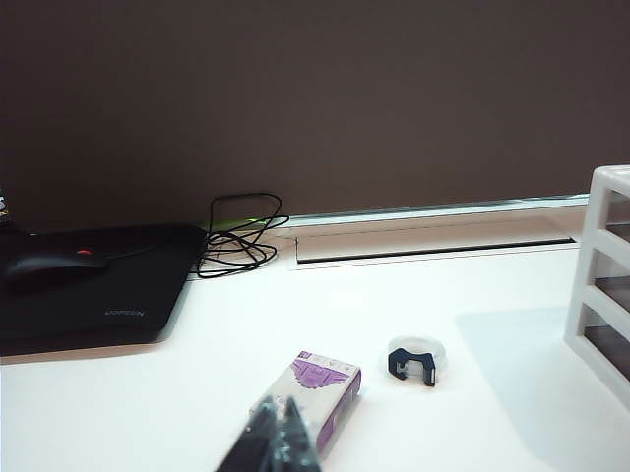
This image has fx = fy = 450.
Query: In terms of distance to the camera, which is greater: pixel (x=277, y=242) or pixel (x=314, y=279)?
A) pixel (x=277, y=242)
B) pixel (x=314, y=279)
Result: A
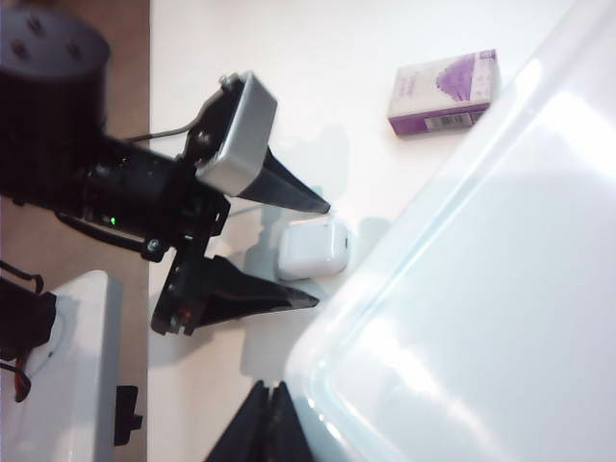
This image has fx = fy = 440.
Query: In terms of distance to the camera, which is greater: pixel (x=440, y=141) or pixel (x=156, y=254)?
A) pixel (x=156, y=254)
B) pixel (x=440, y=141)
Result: B
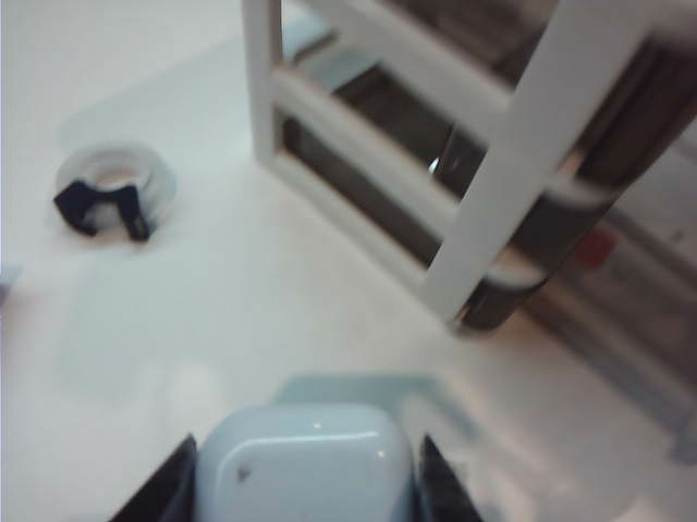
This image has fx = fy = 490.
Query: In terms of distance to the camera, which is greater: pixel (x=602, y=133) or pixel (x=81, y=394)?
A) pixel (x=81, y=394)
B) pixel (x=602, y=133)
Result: A
